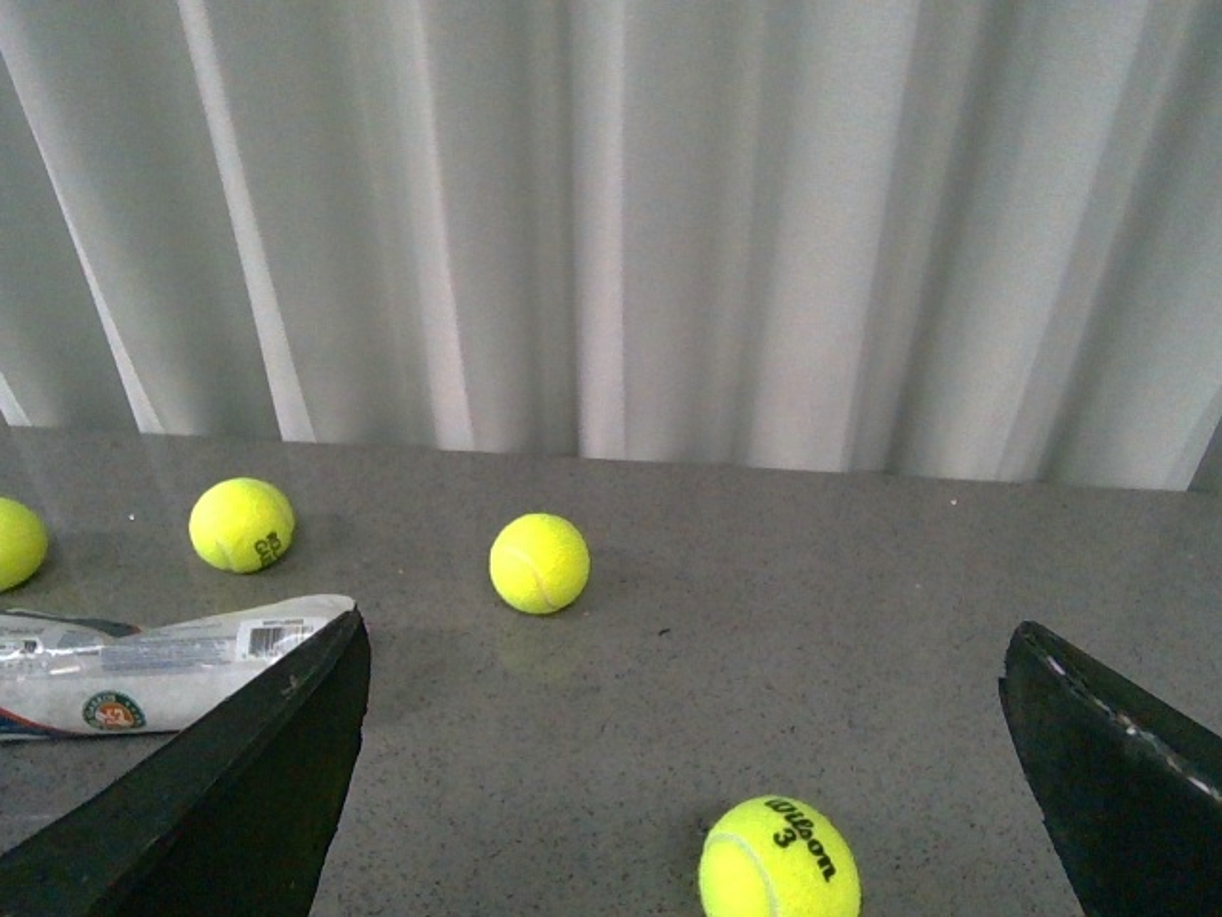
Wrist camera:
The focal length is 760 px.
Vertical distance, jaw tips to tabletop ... 0.280m.
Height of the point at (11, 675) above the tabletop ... 0.059m.
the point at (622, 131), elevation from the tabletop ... 0.292m.
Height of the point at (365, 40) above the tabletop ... 0.348m.
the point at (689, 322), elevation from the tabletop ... 0.135m.
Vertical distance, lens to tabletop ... 0.348m.
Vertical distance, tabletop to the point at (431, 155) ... 0.272m.
